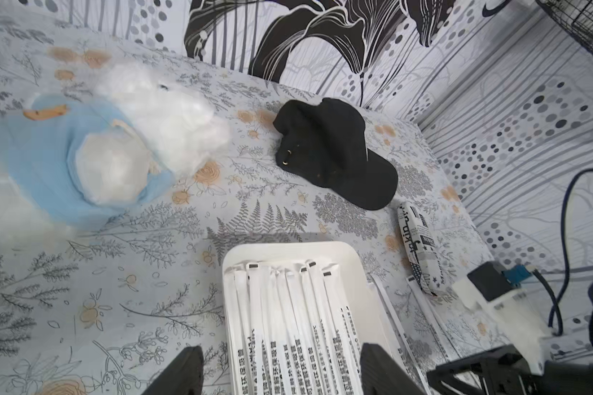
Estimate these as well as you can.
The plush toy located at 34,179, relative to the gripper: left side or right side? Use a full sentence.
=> The plush toy located at 34,179 is positioned to the gripper's left.
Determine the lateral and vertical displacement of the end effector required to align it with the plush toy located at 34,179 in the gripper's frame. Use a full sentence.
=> The sideways and vertical offset from the gripper's axis to the plush toy located at 34,179 is 178 mm left and 31 mm up.
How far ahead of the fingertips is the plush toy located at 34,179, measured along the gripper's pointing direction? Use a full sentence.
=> The forward distance from the fingertips along the gripper's pointing direction to the plush toy located at 34,179 is 109 mm.
